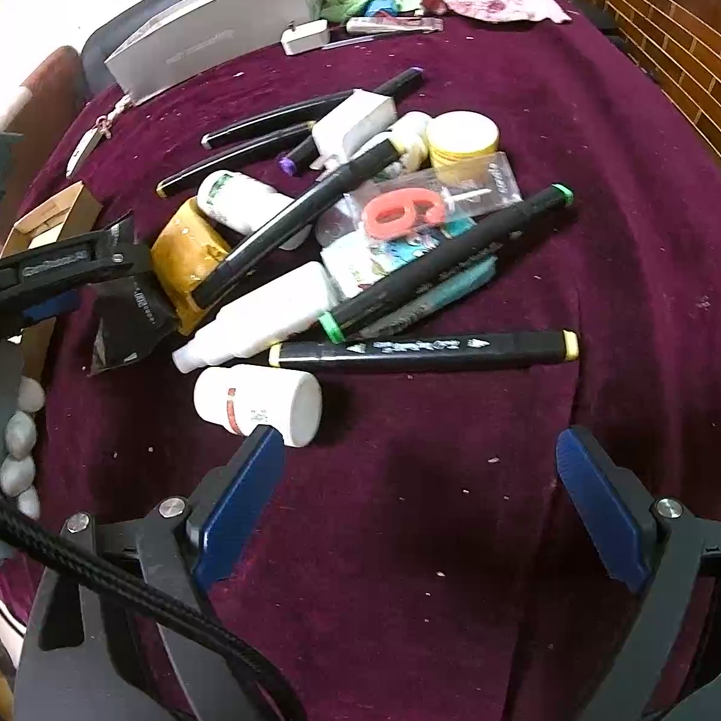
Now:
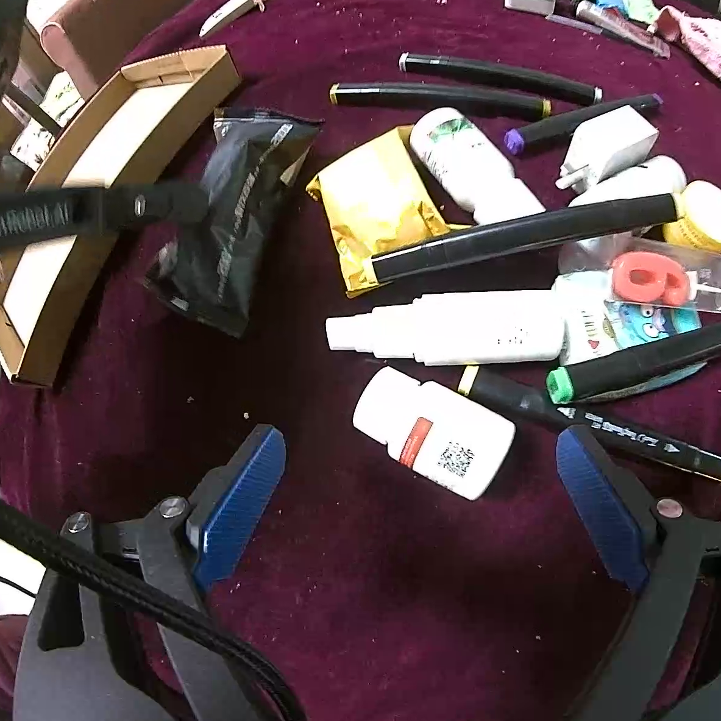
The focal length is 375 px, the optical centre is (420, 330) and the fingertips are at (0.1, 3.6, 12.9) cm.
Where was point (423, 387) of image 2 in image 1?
[231, 370]
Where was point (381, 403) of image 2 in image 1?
[208, 394]
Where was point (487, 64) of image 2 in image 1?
[268, 113]
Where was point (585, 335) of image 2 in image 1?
[354, 282]
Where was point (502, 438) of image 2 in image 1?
[289, 384]
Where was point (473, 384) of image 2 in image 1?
[279, 357]
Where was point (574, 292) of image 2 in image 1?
[340, 254]
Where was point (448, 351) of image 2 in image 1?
[246, 340]
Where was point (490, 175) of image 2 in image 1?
[257, 201]
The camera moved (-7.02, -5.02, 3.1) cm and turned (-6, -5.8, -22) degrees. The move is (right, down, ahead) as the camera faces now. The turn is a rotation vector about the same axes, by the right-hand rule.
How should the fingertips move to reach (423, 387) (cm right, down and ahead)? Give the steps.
Same point in image 1: (231, 370)
Lens distortion: too large to triangulate
Estimated depth: about 13.9 cm
Right of the camera = (x - centre x) * depth / focal length = (423 - 420) * 13.9 / 375 = 0.1 cm
Down from the camera = (y - centre y) * depth / focal length = (387 - 330) * 13.9 / 375 = 2.1 cm
From the fingertips = (right, down, depth) - fingertips = (0.1, 2.1, 13.9) - (0.1, 3.6, 12.9) = (0.0, -1.5, 1.0) cm
If I closed now, would that point be between the fingertips? maybe
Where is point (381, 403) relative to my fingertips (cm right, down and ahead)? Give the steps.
Same point in image 1: (208, 394)
Lens distortion: too large to triangulate
Estimated depth: about 13.6 cm
Right of the camera = (x - centre x) * depth / focal length = (381 - 420) * 13.6 / 375 = -1.4 cm
Down from the camera = (y - centre y) * depth / focal length = (403 - 330) * 13.6 / 375 = 2.6 cm
From the fingertips = (right, down, depth) - fingertips = (-1.4, 2.6, 13.6) - (0.1, 3.6, 12.9) = (-1.5, -1.0, 0.7) cm
If I closed now, would that point be between the fingertips? maybe
